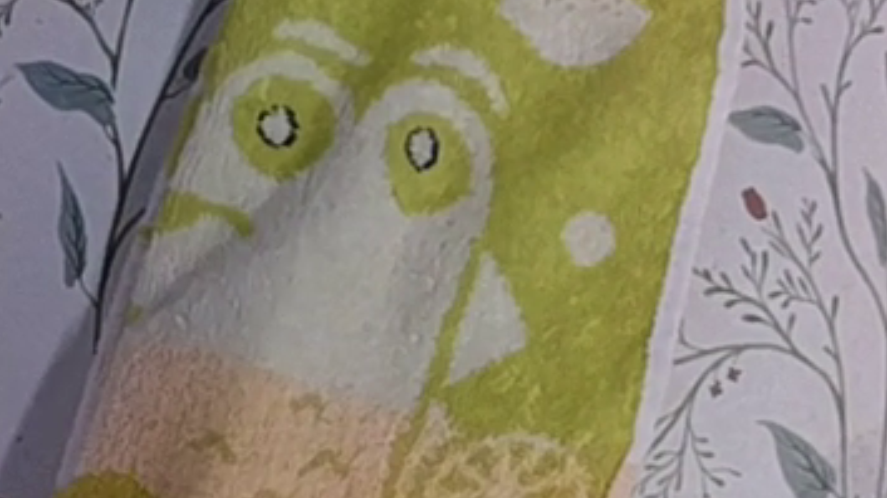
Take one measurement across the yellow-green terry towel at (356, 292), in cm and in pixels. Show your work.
Actual size ≈ 11.6 cm
Edges: (146, 248), (650, 355)
Size in pixels = √((650 - 146)² + (355 - 248)²) = 515 px
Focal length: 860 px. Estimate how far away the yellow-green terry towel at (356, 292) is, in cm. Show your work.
Distance = focal length · actual size / size in pixels = 860 · 11.6 / 515 = 19.4 cm
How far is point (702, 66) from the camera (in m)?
0.21
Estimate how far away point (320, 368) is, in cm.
17.8
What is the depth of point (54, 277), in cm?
18.9
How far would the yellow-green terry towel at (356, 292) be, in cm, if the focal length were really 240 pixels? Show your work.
Distance = focal length · actual size / size in pixels = 240 · 11.6 / 515 = 5.4 cm
